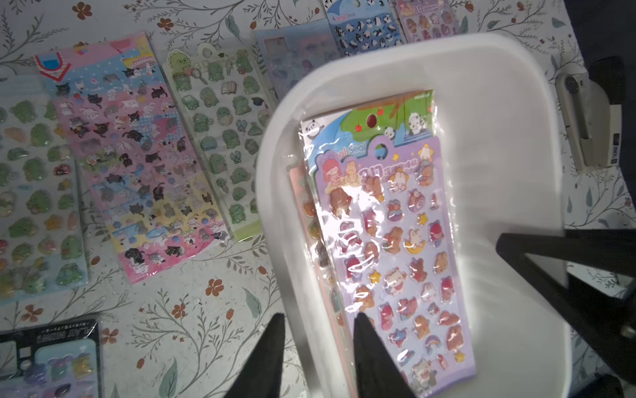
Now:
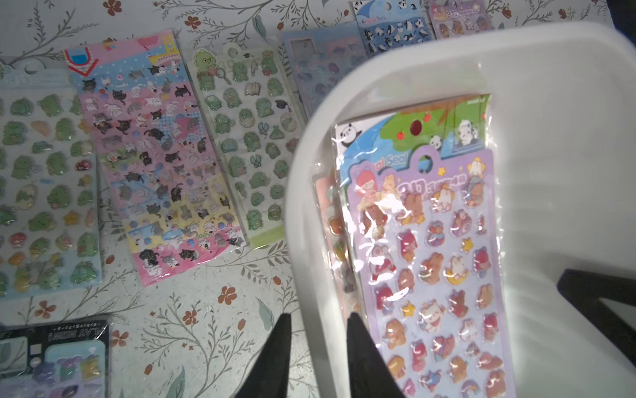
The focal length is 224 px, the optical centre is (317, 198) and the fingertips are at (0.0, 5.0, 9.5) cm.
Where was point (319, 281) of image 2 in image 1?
[296, 259]
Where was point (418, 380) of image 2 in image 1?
[387, 337]
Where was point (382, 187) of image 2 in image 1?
[345, 172]
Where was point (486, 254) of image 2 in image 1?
[439, 226]
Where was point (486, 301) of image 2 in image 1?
[441, 266]
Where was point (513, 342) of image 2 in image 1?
[468, 302]
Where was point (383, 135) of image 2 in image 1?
[343, 128]
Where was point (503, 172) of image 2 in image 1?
[451, 157]
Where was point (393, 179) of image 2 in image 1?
[354, 165]
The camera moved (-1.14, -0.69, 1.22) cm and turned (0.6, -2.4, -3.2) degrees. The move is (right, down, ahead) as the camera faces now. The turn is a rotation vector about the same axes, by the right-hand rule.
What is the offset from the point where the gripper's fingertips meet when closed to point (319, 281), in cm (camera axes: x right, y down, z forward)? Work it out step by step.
Same point in image 1: (296, 259)
Lens distortion: small
With the camera's turn undone = (296, 259) rotated by (-0.6, 2.4, 3.2) degrees = (302, 260)
Shift in y = 260 − 281 = -21 px
Pixels from centre = 260 − 198 = 62 px
Depth = (focal length × move down − pixels from centre × move ahead) ÷ shift = (224 × (-0.69) − 62 × 1.22) ÷ (-21) = (-154.56 − 75.64) ÷ (-21) = -230.2 ÷ (-21) = 11.0 cm
Right of the camera ≈ 0.1 cm
Down from the camera ≈ 3.8 cm
From the fingertips = (right, down, depth) − fingertips = (0.1, 3.8, 11.0) − (0.0, 5.0, 9.5) = (0.1, -1.2, 1.5) cm
Is that point where the fingertips would close? no
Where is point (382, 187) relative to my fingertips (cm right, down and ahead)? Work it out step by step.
Same point in image 1: (345, 172)
Lens distortion: small
With the camera's turn undone = (345, 172) rotated by (-0.6, 2.4, 3.2) degrees = (356, 176)
Shift in x = 356 − 382 = -26 px
Pixels from centre = 356 − 317 = 39 px
Depth = (focal length × move right − pixels from centre × move ahead) ÷ shift = (224 × (-1.14) − 39 × 1.22) ÷ (-26) = (-255.36 − 47.58) ÷ (-26) = -302.94 ÷ (-26) = 11.7 cm
Right of the camera = (x − centre x) × depth ÷ focal length = (382 − 317) × 11.7 ÷ 224 = 3.4 cm
Down from the camera = (y − centre y) × depth ÷ focal length = (187 − 198) × 11.7 ÷ 224 = -0.6 cm
From the fingertips = (right, down, depth) − fingertips = (3.4, -0.6, 11.7) − (0.0, 5.0, 9.5) = (3.4, -5.6, 2.2) cm
Is that point where the fingertips would close? no
